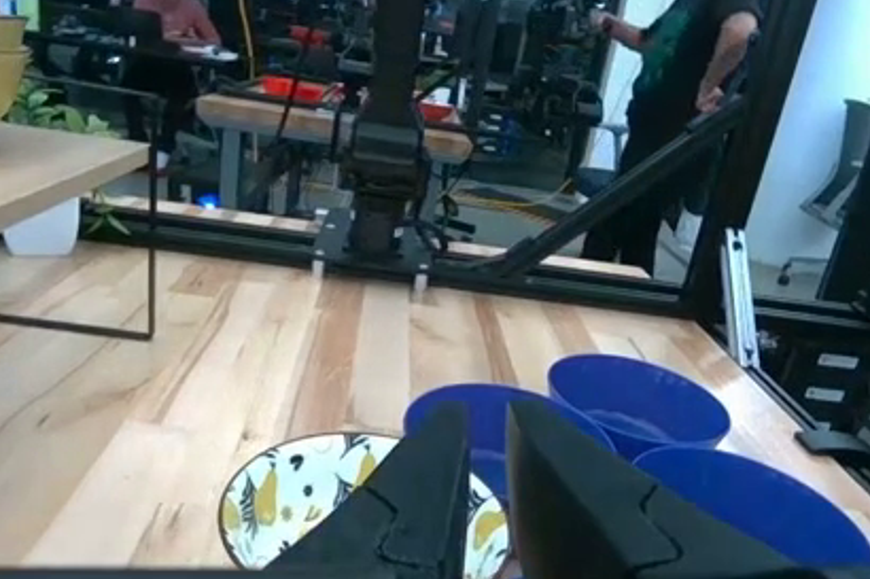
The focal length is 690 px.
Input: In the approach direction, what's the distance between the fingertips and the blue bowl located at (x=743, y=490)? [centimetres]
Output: About 25.1 centimetres
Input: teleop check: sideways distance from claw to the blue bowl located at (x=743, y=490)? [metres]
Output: Right by 0.176 metres
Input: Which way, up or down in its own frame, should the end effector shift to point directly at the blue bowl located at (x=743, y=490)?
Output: Down
